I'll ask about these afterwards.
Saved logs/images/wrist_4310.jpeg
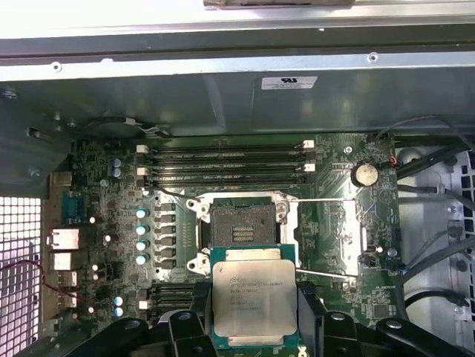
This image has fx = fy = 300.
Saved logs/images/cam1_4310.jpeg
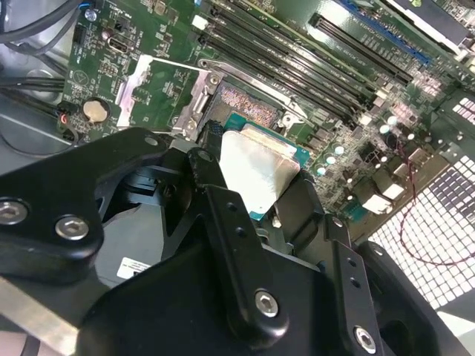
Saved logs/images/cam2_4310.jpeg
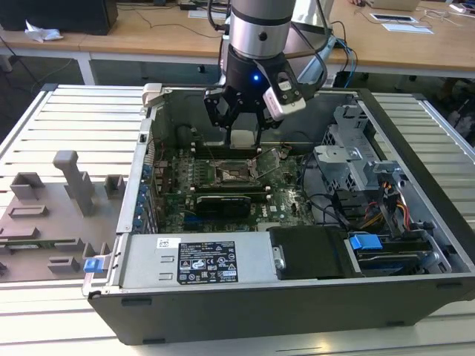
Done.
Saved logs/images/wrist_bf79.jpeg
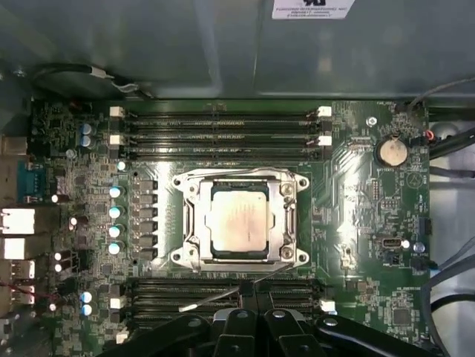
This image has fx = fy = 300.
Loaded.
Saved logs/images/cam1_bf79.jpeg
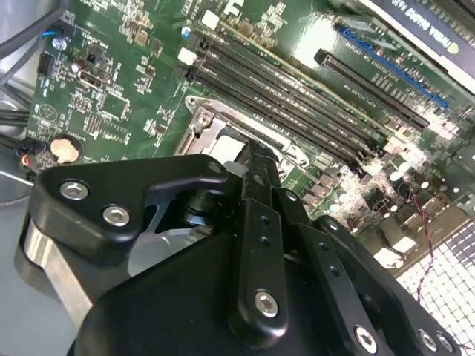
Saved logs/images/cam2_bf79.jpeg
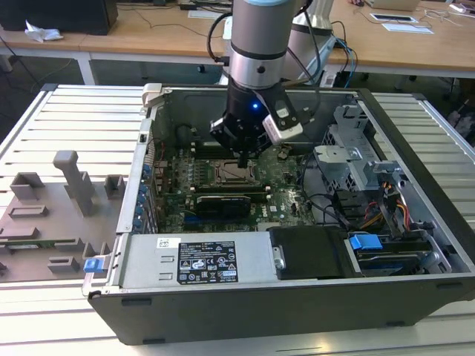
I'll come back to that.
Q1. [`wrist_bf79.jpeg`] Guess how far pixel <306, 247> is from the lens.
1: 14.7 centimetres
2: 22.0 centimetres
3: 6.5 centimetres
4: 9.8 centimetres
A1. 2: 22.0 centimetres

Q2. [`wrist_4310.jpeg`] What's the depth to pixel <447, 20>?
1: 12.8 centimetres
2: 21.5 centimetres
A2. 1: 12.8 centimetres

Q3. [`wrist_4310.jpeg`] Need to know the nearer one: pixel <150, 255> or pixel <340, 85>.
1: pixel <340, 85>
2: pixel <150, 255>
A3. 1: pixel <340, 85>

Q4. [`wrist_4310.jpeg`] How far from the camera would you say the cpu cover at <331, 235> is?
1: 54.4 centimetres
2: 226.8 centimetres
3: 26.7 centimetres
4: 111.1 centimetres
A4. 3: 26.7 centimetres

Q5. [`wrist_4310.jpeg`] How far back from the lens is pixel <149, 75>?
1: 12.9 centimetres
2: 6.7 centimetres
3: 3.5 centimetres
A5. 1: 12.9 centimetres

